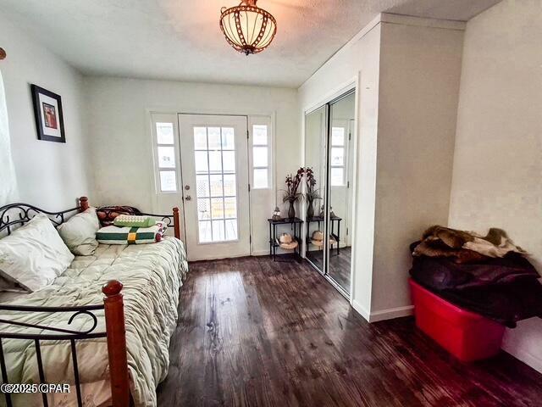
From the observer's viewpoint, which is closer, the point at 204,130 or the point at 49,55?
the point at 49,55

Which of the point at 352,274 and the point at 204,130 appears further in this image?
the point at 204,130

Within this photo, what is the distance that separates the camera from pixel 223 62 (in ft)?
8.66

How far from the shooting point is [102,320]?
1186 mm

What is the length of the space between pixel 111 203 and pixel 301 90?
2.87 m

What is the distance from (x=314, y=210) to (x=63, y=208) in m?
2.75

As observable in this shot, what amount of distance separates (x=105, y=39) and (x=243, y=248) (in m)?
2.74

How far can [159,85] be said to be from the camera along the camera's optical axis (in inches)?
125

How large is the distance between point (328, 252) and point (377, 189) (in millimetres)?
1269

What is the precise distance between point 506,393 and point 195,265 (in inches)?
121

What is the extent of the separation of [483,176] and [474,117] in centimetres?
46

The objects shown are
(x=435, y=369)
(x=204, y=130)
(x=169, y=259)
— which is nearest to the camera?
(x=435, y=369)

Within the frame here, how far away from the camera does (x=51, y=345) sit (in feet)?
3.47

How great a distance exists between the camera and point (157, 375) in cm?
138

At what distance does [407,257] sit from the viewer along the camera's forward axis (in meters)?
2.19

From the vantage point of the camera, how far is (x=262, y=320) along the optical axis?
2.21 meters

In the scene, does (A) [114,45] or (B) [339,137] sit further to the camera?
(B) [339,137]

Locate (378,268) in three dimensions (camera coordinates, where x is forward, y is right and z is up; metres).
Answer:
(2.13, 0.90, -0.54)

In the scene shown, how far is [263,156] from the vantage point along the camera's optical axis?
142 inches

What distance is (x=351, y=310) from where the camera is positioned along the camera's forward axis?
237 cm

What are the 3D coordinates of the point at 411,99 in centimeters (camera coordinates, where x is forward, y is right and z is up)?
(200, 109, 81)

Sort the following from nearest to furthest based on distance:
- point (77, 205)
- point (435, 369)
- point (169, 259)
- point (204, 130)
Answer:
point (435, 369) → point (169, 259) → point (77, 205) → point (204, 130)

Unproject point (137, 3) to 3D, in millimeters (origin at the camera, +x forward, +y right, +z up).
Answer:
(1704, -884, 1321)
